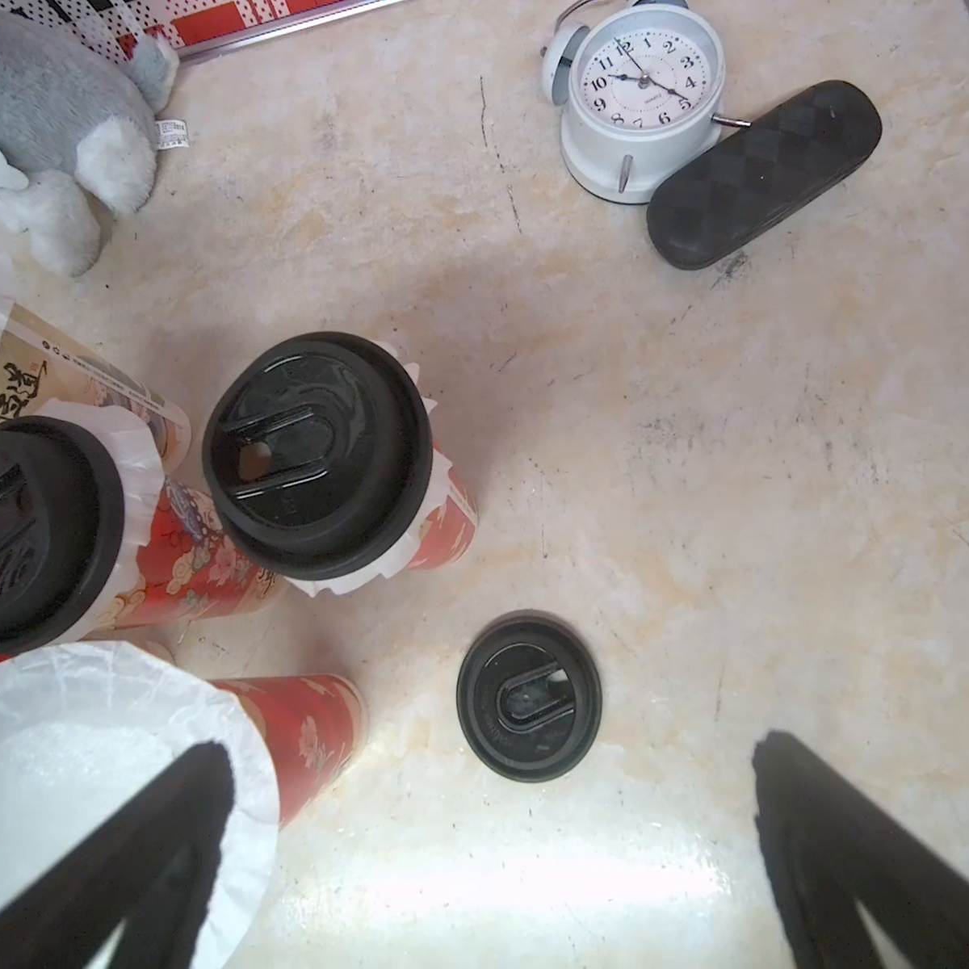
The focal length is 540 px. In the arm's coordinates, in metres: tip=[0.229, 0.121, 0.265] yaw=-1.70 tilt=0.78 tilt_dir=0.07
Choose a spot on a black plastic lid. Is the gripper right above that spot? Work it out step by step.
Black plastic lid: at (526, 694)
Spot straight below the gripper: (566, 694)
Error right in the picture ≈ -0.024 m
Error up in the picture ≈ 0.000 m
Picture right, in the arm's axes = (cos(yaw), sin(yaw)) = (cos(-1.70), sin(-1.70)) = (-0.129, -0.992)
Picture up, in the arm's axes = (-sin(yaw), cos(yaw)) = (0.992, -0.129)
Move = error right · picture right + error up · picture up = -0.024 · (-0.129, -0.992) + 0.000 · (0.992, -0.129) = (0.003, 0.024) m
Goal = tip + move = (0.229, 0.121) + (0.003, 0.024) = (0.232, 0.145) m
Length of the move = √(0.003² + 0.024²) = 0.024 m
Lined up (within 0.02 m)? 0.024 ≥ 0.02, so no
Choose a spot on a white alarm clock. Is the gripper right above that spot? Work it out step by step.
White alarm clock: at (635, 75)
Spot straight below the gripper: (566, 694)
Error right in the picture ≈ 0.062 m
Error up in the picture ≈ 0.380 m
Picture right, in the arm's axes = (cos(yaw), sin(yaw)) = (cos(-1.70), sin(-1.70)) = (-0.129, -0.992)
Picture up, in the arm's axes = (-sin(yaw), cos(yaw)) = (0.992, -0.129)
Move = error right · picture right + error up · picture up = 0.062 · (-0.129, -0.992) + 0.380 · (0.992, -0.129) = (0.369, -0.111) m
Goal = tip + move = (0.229, 0.121) + (0.369, -0.111) = (0.598, 0.010) m
Length of the move = √(0.369² + (-0.111)²) = 0.385 m
Lined up (within 0.02 m)? 0.385 ≥ 0.02, so no
